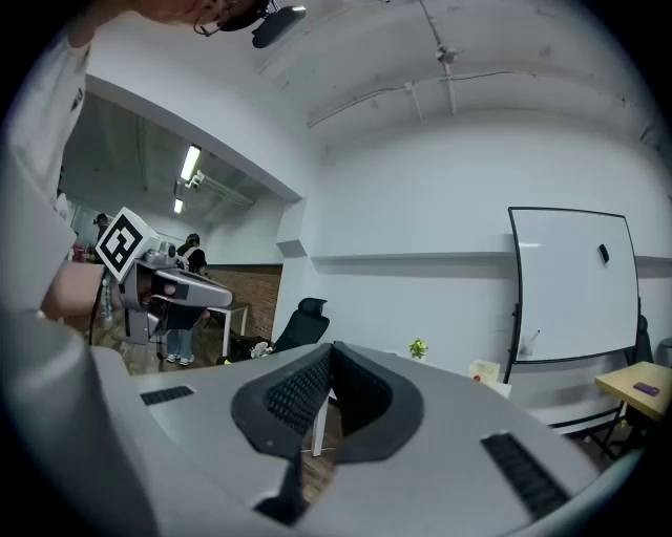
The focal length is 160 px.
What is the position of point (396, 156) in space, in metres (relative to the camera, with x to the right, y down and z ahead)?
(0.614, -1.133, 1.396)

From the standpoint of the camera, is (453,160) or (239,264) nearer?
(453,160)

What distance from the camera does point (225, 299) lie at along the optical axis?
15.9 cm

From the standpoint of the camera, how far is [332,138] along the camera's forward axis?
76.42 inches

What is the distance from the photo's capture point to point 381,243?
4.184 ft

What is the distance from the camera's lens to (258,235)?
2.599m

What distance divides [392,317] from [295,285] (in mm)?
1039

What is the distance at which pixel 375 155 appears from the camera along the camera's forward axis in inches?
61.03

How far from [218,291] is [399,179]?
5.265 feet

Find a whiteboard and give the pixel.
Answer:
(576, 282)

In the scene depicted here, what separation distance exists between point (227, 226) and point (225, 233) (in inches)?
8.47

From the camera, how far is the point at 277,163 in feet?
4.801

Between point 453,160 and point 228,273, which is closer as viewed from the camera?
point 453,160

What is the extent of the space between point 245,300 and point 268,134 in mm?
2606

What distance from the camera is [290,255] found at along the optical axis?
1.830m

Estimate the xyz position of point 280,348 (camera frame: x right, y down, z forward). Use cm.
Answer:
(-49.2, 72.7, 125.8)

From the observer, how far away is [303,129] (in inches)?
68.32

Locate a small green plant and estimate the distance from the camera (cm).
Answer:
(417, 347), 77.9 cm
